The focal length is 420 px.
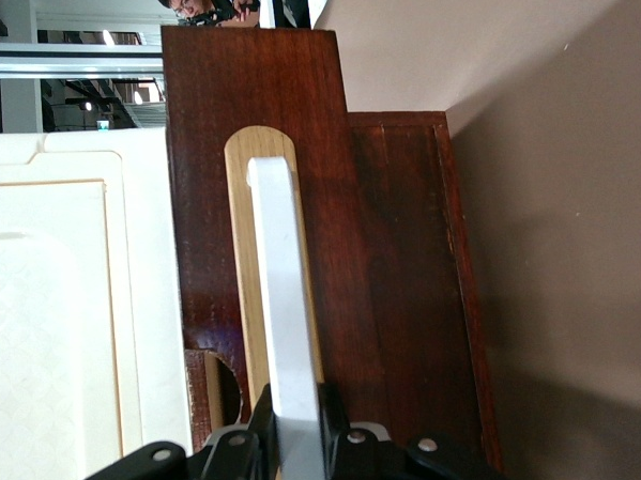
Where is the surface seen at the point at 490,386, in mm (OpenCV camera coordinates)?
(122, 105, 290)

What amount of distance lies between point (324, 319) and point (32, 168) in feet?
0.72

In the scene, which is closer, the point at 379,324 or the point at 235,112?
the point at 235,112

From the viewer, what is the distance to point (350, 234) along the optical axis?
0.591ft

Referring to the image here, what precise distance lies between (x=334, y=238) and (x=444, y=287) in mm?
150

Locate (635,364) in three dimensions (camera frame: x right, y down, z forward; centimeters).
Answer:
(13.8, 5.4, 17.6)

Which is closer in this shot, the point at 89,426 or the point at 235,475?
the point at 235,475

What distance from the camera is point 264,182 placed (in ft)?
0.49

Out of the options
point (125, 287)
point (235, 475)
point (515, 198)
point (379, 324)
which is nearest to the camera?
point (235, 475)

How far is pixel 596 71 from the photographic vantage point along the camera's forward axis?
0.595 ft

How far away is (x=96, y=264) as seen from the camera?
0.863 feet

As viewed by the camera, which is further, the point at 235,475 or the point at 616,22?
the point at 616,22

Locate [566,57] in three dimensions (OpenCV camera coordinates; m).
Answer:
(0.118, -0.087, 0.197)

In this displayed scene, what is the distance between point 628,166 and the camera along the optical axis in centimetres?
17.1

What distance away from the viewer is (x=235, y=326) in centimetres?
16.8

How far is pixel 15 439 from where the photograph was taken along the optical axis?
0.24m

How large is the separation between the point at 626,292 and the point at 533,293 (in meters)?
0.06

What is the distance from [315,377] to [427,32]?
0.29 metres

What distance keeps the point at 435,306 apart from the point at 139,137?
0.764 ft

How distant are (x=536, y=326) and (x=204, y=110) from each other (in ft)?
0.69

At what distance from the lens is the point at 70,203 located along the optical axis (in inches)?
10.44

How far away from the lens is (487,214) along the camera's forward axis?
0.27 metres

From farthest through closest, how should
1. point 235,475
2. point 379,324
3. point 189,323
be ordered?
point 379,324 > point 189,323 > point 235,475
